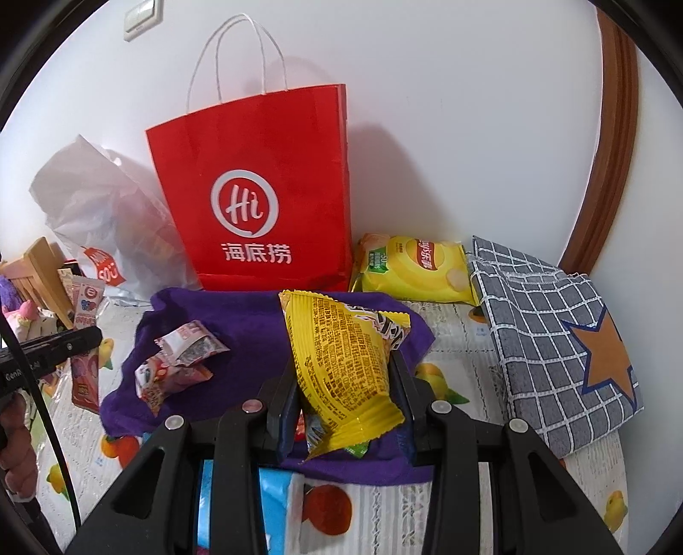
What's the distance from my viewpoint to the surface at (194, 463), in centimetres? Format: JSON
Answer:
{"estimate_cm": 5.6}
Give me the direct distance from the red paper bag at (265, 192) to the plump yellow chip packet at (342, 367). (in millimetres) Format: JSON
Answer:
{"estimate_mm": 225}
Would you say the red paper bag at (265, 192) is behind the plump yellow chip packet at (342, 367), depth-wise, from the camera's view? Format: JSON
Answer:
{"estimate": true}
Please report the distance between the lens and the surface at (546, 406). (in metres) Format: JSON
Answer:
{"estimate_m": 0.206}
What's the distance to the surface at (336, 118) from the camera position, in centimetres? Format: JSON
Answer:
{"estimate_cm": 19.0}
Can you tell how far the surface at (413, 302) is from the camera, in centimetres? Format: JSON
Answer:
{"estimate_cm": 36.2}
